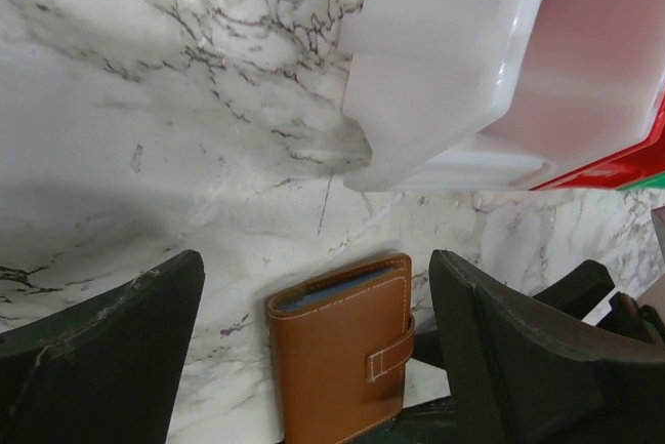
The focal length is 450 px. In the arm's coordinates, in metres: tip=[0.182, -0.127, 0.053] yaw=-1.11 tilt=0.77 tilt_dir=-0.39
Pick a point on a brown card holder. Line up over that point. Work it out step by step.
Brown card holder: at (342, 336)
Where the gripper would land: (256, 215)
Gap right in the picture ≈ 0.031 m
Gap up in the picture ≈ -0.066 m
Picture right, in the arm's axes = (cos(yaw), sin(yaw)) = (cos(-1.11), sin(-1.11)) = (0.445, -0.896)
Picture up, in the arm's axes = (-sin(yaw), cos(yaw)) = (0.896, 0.445)
Move = gap right · picture right + gap up · picture up = 0.031 · (0.445, -0.896) + (-0.066) · (0.896, 0.445) = (-0.045, -0.057) m
Target = tip + move = (0.182, -0.127) + (-0.045, -0.057) = (0.137, -0.184) m
Distance to move = √((-0.045)² + (-0.057)²) = 0.073 m
Already lined up (within 0.02 m)? 0.073 ≥ 0.02, so no
